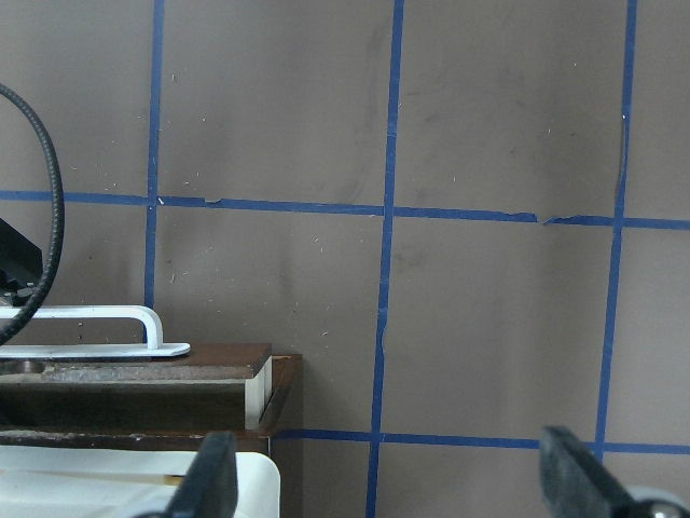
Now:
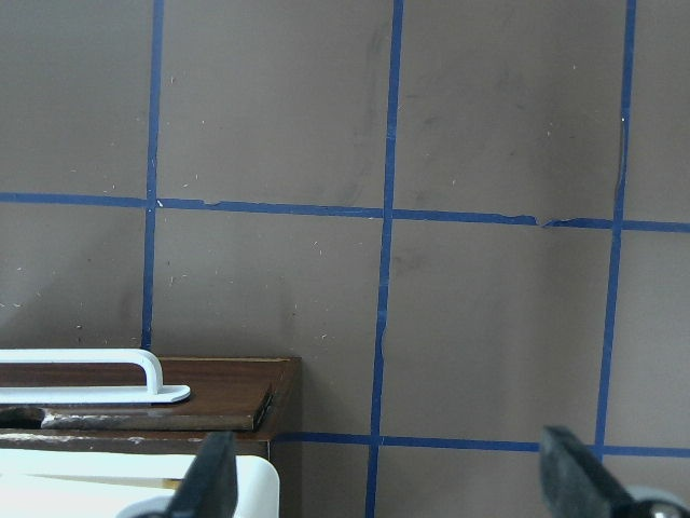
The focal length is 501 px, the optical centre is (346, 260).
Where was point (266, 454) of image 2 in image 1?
[267, 451]
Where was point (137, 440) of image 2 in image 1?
[138, 437]
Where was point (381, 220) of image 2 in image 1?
[381, 218]
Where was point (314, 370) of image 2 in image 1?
[315, 368]
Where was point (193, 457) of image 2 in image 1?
[194, 454]
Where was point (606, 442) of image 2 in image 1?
[606, 440]
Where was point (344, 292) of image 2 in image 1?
[345, 290]
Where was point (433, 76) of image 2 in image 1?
[434, 73]
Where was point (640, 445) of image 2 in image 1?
[641, 442]
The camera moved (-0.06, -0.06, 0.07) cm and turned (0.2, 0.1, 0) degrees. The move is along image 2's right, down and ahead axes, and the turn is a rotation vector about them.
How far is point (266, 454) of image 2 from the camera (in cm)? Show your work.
Match in image 1: (267, 451)
Lens distortion: small
With the camera's turn undone = (267, 451) rotated by (-0.2, -0.1, 0) degrees = (266, 453)
Shift in y = 453 - 454 = -1 px, too small to triangulate
Depth ≈ 31.3 cm
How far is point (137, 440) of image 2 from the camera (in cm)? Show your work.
Match in image 1: (138, 437)
Lens distortion: small
With the camera's turn undone = (138, 437) rotated by (-0.2, -0.1, 0) degrees = (137, 439)
Shift in y = 439 - 440 = -1 px, too small to triangulate
Depth ≈ 31.5 cm
